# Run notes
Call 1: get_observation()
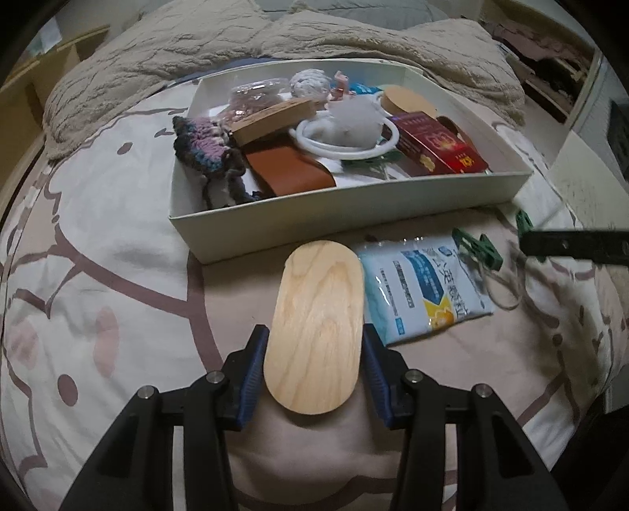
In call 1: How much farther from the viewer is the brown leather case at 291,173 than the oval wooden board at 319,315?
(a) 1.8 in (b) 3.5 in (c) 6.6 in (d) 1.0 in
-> a
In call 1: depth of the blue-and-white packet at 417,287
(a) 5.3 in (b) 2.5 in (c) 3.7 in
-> a
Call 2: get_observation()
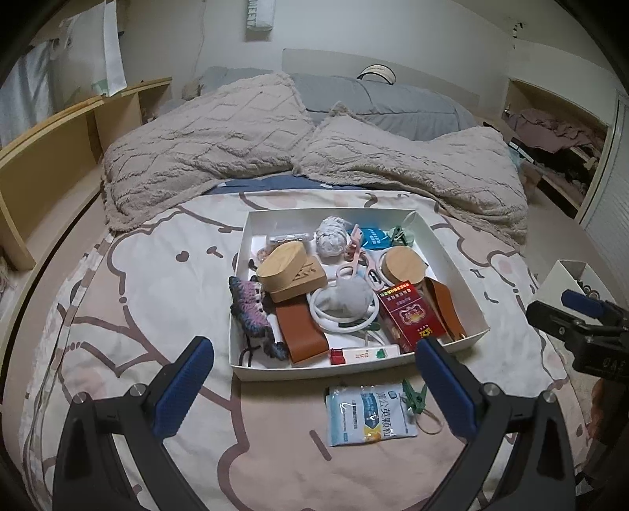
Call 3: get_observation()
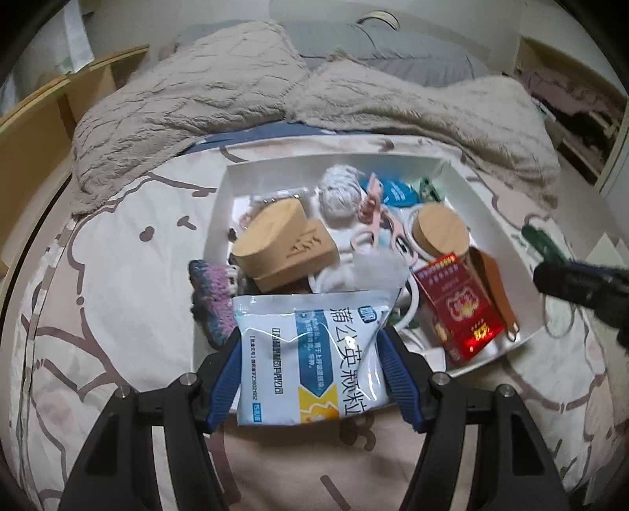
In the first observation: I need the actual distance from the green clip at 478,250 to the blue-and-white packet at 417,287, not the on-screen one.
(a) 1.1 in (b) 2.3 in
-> b
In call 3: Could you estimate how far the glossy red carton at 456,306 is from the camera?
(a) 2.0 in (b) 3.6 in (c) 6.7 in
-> c
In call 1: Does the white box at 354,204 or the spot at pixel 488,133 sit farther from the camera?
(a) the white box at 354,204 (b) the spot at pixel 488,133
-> b
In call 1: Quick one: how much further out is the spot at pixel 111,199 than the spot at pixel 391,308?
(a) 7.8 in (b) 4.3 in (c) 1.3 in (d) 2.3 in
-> c
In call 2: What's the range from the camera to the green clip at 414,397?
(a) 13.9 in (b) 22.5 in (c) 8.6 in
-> c
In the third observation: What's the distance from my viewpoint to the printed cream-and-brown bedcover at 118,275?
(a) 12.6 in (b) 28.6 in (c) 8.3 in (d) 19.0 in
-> c
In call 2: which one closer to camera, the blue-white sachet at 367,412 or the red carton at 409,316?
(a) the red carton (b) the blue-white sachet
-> b
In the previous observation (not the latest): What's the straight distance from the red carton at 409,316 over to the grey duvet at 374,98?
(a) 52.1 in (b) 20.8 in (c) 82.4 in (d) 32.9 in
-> d
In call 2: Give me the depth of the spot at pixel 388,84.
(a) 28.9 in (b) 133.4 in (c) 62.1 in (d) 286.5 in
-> a
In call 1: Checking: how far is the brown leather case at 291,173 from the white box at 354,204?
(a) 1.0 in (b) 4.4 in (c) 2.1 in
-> c
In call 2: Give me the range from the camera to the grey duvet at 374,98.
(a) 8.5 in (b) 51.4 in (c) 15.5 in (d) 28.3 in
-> d
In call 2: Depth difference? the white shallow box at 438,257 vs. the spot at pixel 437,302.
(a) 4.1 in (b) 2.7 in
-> b
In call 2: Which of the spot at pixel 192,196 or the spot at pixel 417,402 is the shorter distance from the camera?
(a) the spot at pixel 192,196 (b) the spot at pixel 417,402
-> b
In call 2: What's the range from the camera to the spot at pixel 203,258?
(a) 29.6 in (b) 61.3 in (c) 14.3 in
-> c
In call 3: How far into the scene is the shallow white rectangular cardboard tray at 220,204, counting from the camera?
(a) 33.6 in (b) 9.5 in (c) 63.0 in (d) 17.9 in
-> b
